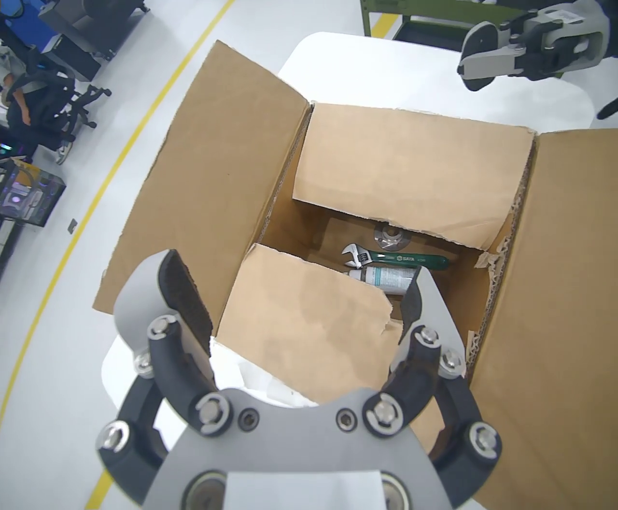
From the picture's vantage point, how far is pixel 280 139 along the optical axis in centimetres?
27.4

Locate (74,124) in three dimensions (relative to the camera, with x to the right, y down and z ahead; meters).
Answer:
(-2.187, -1.276, 2.038)

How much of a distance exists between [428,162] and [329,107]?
0.13 meters

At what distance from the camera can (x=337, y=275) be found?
0.734ft

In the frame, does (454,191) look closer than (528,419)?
No

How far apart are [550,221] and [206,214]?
30.9cm

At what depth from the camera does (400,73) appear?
0.42m

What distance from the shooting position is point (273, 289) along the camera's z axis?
0.802 ft

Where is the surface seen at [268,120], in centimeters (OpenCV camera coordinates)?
(-3.8, -16.2, 27.0)

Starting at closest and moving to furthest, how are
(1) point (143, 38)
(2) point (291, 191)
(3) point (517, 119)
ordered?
(2) point (291, 191), (3) point (517, 119), (1) point (143, 38)

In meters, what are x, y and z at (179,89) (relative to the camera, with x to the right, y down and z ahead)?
(-0.925, -1.275, 1.686)

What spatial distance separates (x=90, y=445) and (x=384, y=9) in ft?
8.51

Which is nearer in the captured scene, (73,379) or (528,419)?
(528,419)

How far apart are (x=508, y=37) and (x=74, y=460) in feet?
8.25

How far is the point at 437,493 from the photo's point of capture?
46mm

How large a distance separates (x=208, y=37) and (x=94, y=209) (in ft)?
5.38

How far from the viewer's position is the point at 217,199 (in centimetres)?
25.0

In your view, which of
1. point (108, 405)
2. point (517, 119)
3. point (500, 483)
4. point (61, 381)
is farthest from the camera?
point (61, 381)

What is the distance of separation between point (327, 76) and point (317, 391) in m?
0.58

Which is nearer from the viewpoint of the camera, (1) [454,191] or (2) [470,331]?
(2) [470,331]

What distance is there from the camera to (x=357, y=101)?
1.451 ft

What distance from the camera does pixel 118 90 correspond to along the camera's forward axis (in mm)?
2021

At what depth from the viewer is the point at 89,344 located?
1433 mm
